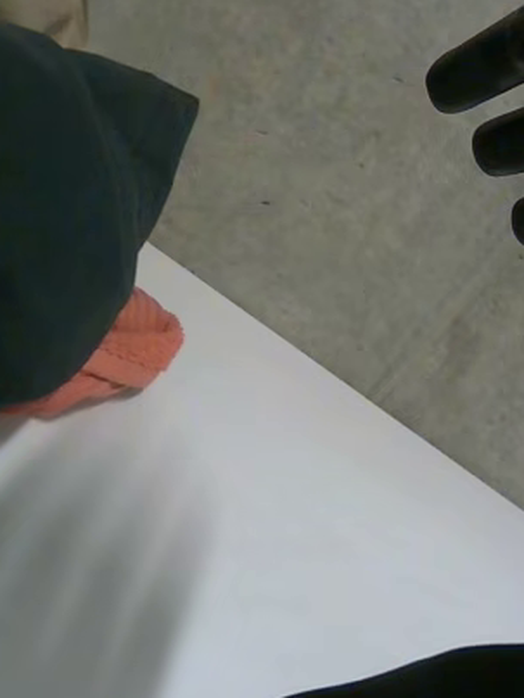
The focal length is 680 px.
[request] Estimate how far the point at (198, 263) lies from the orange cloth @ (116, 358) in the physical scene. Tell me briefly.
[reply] Roughly 34.4 cm in a straight line.
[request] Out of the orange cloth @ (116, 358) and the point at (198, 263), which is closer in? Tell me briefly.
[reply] The orange cloth @ (116, 358), I think.
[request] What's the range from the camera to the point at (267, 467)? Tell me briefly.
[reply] Roughly 42.4 cm from the viewpoint.
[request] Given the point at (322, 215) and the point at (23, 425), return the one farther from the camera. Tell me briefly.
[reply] Farther: the point at (322, 215)
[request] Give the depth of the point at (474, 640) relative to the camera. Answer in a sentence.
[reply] I'd say 40.5 cm.
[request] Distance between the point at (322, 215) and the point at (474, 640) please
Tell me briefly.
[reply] 39.7 cm or so.
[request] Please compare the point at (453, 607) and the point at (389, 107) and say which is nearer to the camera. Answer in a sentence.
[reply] The nearer one is the point at (453, 607).
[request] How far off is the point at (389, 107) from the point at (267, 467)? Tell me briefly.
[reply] Estimated: 36.7 cm.
